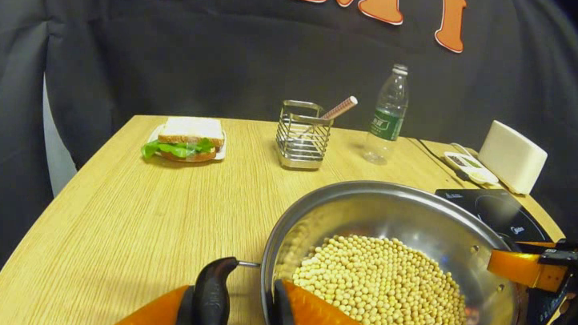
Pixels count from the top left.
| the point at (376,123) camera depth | 50.4 centimetres |
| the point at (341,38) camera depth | 62.1 centimetres |
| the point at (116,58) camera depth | 53.6 centimetres |
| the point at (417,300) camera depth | 19.5 centimetres |
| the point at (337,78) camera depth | 68.6 centimetres |
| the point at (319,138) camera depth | 44.0 centimetres |
